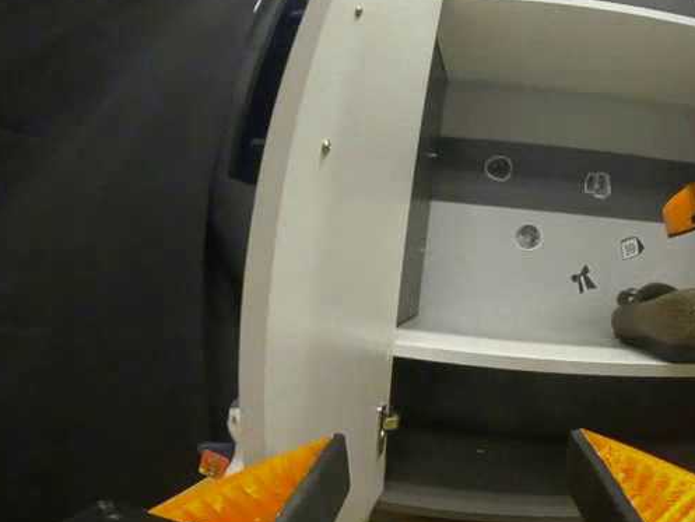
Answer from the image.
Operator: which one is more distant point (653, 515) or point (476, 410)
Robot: point (476, 410)
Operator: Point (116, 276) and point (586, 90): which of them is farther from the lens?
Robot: point (116, 276)
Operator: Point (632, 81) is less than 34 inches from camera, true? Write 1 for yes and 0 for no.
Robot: 1
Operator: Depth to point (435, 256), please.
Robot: 29.4 inches
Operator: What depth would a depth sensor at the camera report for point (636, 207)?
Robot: 24.5 inches
